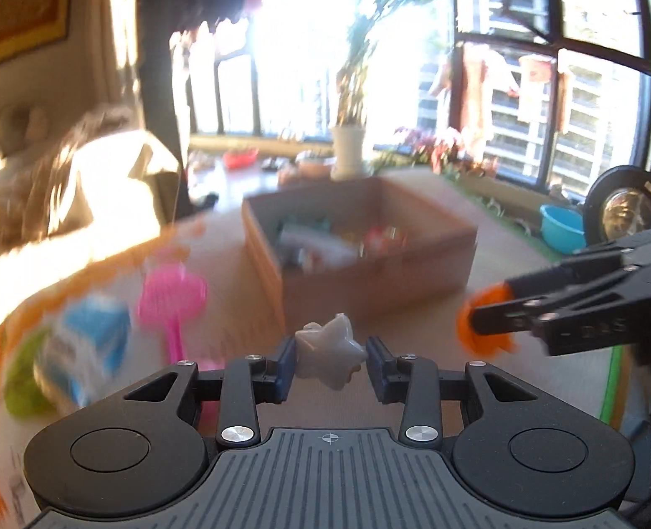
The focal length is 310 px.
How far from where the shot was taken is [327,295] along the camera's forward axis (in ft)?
0.791

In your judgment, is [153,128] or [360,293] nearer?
[360,293]

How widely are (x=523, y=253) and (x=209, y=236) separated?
424mm

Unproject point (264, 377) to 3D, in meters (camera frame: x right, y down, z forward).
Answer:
(-0.021, 0.038, 0.101)

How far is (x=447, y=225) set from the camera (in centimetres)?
32.0

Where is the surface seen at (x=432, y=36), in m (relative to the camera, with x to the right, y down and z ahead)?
(0.687, -1.487, 1.557)

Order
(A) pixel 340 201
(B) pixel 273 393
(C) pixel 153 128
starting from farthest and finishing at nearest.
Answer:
(C) pixel 153 128
(A) pixel 340 201
(B) pixel 273 393

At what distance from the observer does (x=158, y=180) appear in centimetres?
83.3

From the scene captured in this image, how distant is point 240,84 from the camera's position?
286.8 cm

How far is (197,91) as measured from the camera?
3.253 metres

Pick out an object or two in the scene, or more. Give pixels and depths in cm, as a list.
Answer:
- grey star-shaped toy (330, 355): 13.4 cm

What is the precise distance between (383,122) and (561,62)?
1361mm

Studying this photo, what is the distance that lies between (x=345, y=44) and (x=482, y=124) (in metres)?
1.062

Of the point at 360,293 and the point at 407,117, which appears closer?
the point at 360,293

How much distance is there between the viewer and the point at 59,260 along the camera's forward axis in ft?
2.021

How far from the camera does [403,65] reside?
1.812 metres

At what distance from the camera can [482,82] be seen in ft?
5.262

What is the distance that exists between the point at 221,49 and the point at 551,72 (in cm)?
279.3
